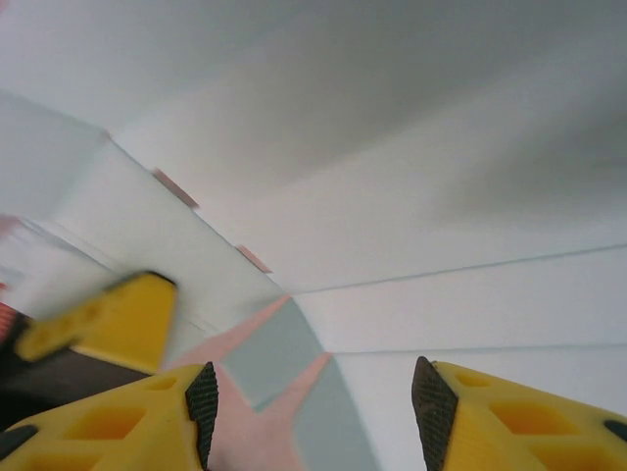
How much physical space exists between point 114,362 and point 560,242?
0.560ft

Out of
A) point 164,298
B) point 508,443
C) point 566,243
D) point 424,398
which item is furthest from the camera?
point 164,298

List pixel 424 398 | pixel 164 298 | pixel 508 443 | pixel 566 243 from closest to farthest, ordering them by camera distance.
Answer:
pixel 508 443, pixel 424 398, pixel 566 243, pixel 164 298

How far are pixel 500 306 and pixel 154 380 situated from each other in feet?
0.44

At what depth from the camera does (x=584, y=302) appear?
0.14 meters

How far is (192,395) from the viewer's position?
7.7 centimetres

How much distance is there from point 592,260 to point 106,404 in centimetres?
14.7

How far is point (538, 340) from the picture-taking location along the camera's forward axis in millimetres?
153

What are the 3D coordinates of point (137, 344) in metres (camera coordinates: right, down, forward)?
(-0.069, 0.043, 0.154)

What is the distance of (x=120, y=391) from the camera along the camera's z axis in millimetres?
74

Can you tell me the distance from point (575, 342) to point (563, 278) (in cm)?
2.7

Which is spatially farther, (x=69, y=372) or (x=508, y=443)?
(x=69, y=372)

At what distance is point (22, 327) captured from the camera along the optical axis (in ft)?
0.56

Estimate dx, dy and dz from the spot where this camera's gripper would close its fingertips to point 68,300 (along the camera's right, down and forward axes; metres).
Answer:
(-0.107, -0.007, 0.074)

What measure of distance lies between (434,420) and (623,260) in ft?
0.31

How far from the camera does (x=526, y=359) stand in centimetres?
15.9

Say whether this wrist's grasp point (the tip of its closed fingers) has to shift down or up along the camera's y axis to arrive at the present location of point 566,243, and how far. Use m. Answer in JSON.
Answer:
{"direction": "up", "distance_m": 0.033}

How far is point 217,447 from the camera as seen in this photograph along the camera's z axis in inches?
18.79

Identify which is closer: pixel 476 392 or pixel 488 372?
pixel 476 392

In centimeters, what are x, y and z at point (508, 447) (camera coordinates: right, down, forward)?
(2.9, 3.0, 5.5)

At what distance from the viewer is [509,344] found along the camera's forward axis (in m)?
0.16

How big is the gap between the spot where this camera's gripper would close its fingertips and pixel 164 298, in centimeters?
9.6

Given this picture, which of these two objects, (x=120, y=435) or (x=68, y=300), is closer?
(x=120, y=435)

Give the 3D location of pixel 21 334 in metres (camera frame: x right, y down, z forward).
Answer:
(-0.125, 0.042, 0.165)

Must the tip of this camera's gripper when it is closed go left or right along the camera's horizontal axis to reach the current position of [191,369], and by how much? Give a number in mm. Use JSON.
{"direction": "left", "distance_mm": 27}

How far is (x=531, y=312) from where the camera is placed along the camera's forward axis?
0.15 metres

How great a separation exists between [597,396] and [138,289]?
0.18 meters
